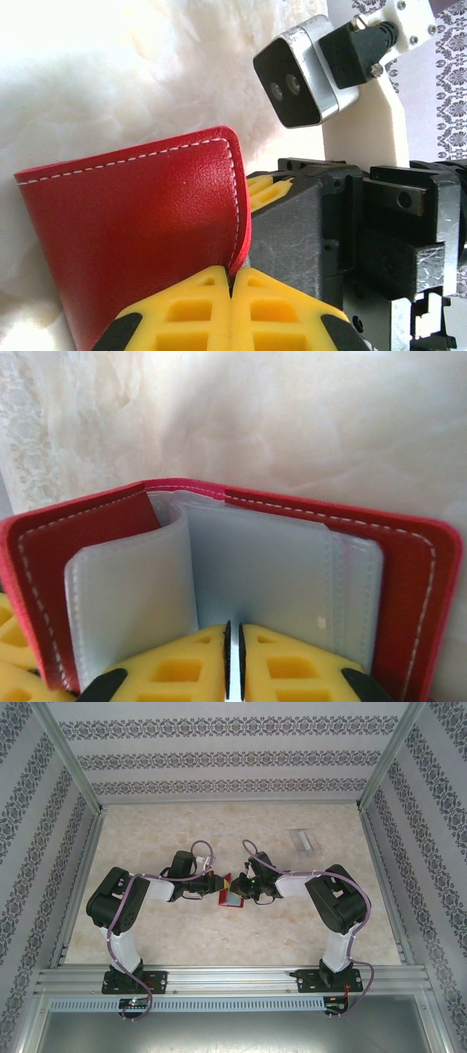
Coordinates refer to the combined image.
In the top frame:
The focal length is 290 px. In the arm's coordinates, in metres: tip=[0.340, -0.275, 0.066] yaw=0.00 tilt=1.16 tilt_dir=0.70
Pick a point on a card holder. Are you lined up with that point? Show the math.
Card holder: at (138, 233)
Spot straight below the gripper: (123, 270)
Error right in the image ≈ -0.024 m (measured parallel to the ground, though from here the point appears right of the landing spot)
Error up in the image ≈ 0.016 m
Image right, in the arm's axes = (cos(yaw), sin(yaw)) = (cos(0.00), sin(0.00)) = (1.000, 0.000)
Image up, in the arm's axes = (-sin(yaw), cos(yaw)) = (0.000, 1.000)
Move = error right · image right + error up · image up = -0.024 · (1.000, 0.000) + 0.016 · (0.000, 1.000) = (-0.024, 0.016) m
Target = tip + move = (0.340, -0.275) + (-0.024, 0.016) = (0.316, -0.259) m
Distance to move = √((-0.024)² + 0.016²) = 0.029 m
Lined up (within 0.02 m)? 0.029 ≥ 0.02, so no
